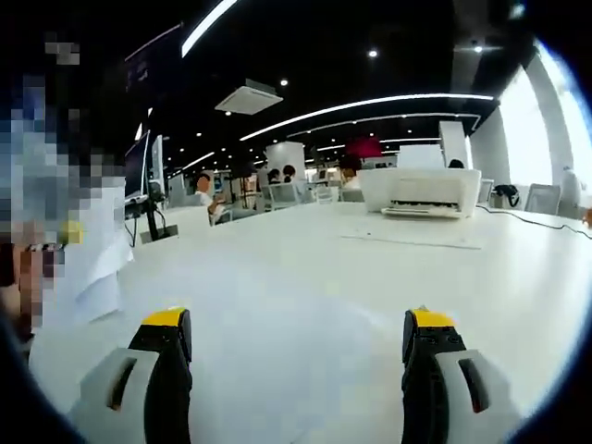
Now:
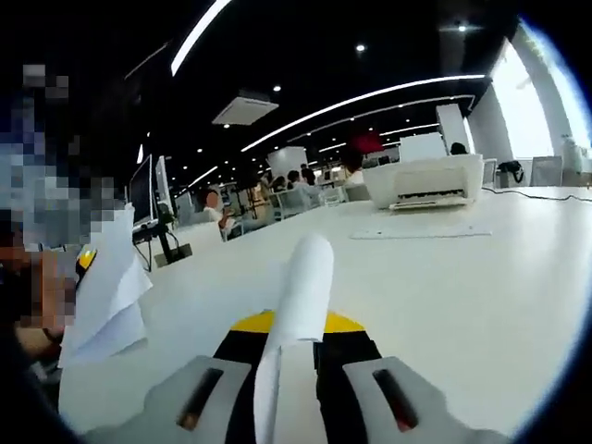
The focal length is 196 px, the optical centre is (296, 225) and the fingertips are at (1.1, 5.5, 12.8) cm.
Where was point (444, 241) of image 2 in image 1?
[433, 251]
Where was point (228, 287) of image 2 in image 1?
[211, 270]
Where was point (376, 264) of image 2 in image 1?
[364, 263]
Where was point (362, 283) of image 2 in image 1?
[347, 280]
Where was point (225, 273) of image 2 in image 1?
[209, 256]
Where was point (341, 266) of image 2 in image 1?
[328, 262]
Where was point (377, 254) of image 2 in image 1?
[366, 254]
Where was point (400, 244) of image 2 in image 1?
[390, 247]
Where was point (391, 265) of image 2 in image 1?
[379, 267]
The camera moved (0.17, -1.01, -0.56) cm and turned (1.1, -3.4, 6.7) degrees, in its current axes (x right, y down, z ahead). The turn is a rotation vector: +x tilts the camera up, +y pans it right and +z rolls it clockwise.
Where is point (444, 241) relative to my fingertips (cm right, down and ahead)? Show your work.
Same point in image 1: (433, 251)
Lens distortion: too large to triangulate
Estimated depth ≈ 24.9 cm
Right of the camera ≈ 24.0 cm
Down from the camera ≈ 2.7 cm
From the fingertips = (right, down, depth) − fingertips = (24.0, 2.7, 24.9) − (1.1, 5.5, 12.8) = (22.9, -2.8, 12.1) cm
Would closing now pinch that exact spot? no
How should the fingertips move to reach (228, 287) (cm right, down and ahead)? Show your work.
Same point in image 1: (211, 270)
Lens distortion: small
Without the rotation = (211, 270) rotated by (-1.1, 3.4, -6.7) degrees = (230, 282)
Disparity in y = 282 − 287 = -5 px, too small to triangulate
Estimated depth ≈ 28.0 cm
Right of the camera ≈ -10.5 cm
Down from the camera ≈ 9.7 cm
From the fingertips = (right, down, depth) − fingertips = (-10.5, 9.7, 28.0) − (1.1, 5.5, 12.8) = (-11.6, 4.2, 15.2) cm
Would closing now pinch that exact spot? no
